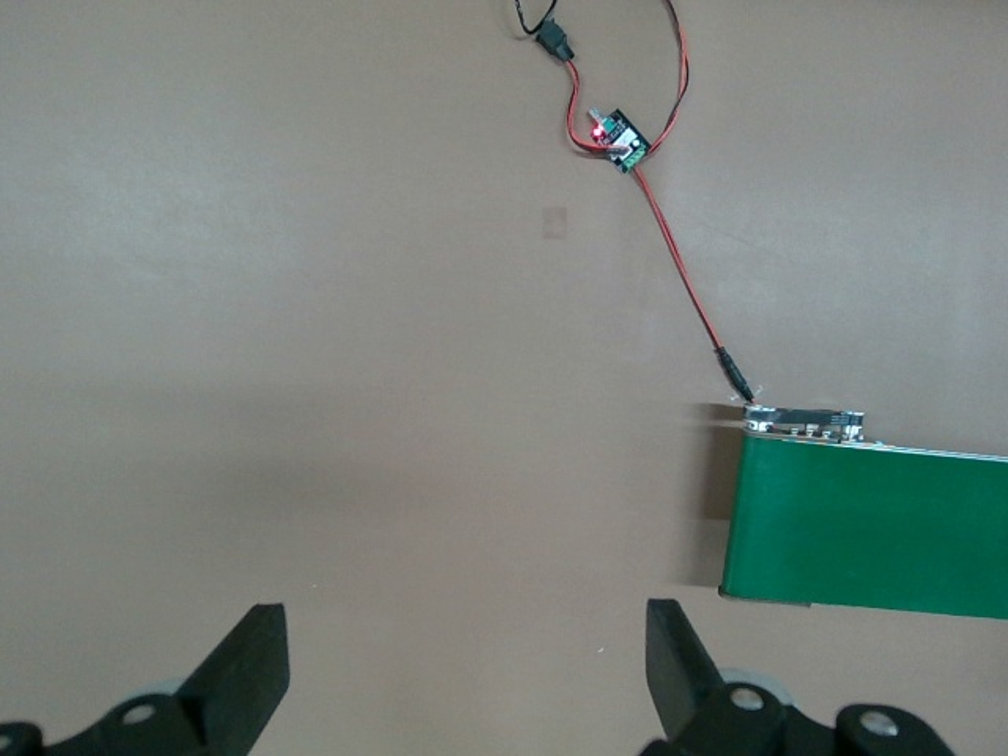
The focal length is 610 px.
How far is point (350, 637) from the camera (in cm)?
63.3
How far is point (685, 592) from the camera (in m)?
0.627
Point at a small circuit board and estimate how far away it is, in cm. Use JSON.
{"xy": [615, 129], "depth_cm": 56.0}
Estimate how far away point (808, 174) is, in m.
0.573
